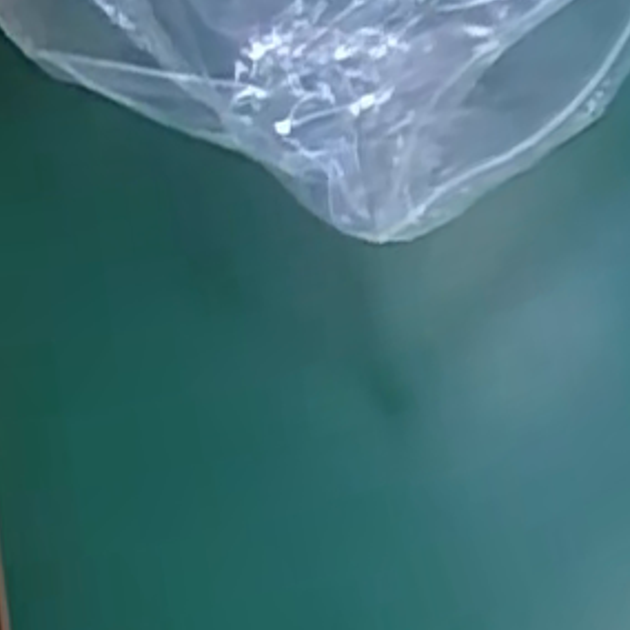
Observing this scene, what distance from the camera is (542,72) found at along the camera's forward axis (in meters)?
0.451

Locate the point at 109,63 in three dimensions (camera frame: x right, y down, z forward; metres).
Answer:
(-0.074, -0.089, 0.478)

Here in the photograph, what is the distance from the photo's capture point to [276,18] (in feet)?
1.548

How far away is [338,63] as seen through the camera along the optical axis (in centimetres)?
46.5

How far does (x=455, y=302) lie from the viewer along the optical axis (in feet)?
1.407

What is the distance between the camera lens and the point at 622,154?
18.62 inches

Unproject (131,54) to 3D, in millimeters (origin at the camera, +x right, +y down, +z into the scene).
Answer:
(-65, -92, 473)

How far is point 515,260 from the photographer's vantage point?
44.3 cm

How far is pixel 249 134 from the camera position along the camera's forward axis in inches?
17.53

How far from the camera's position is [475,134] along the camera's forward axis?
0.431 meters

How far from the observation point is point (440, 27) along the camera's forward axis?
1.494 ft
